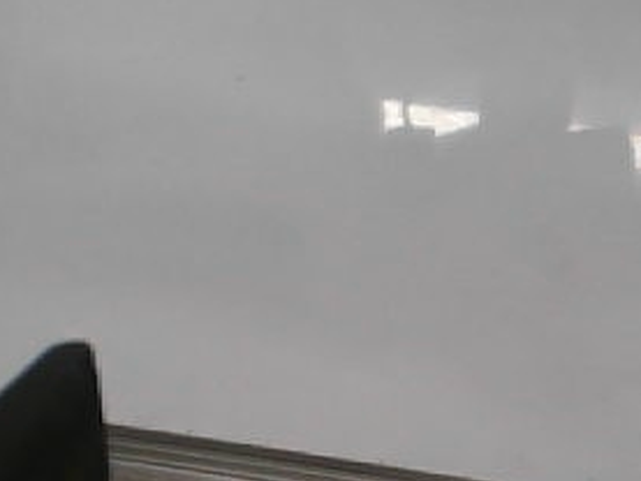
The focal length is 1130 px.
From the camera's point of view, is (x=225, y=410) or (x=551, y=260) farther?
(x=225, y=410)

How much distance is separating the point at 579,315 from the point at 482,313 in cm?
2.4

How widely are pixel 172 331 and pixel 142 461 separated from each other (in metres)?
0.033

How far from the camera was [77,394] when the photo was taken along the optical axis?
0.105m

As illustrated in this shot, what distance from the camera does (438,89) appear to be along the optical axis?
272 millimetres

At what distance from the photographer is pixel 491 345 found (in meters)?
0.280

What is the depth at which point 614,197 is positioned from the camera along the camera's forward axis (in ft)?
0.883

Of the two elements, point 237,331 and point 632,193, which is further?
point 237,331

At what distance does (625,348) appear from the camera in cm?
27.4

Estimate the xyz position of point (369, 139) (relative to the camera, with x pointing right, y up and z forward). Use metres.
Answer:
(0.012, 0.025, 0.277)

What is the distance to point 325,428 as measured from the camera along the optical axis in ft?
0.957

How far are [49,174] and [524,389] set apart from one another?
0.130 metres

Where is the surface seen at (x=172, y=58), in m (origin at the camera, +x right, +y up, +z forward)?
(-0.037, 0.045, 0.283)

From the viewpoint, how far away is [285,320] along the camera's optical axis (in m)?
0.289

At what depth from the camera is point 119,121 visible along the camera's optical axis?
288 millimetres

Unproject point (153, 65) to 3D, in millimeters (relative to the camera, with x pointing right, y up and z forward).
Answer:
(-42, 44, 284)

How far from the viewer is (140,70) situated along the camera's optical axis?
0.285 metres

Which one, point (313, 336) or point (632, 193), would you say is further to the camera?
point (313, 336)

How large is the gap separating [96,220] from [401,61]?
88 millimetres

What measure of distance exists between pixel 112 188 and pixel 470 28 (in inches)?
3.89

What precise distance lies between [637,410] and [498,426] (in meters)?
0.034
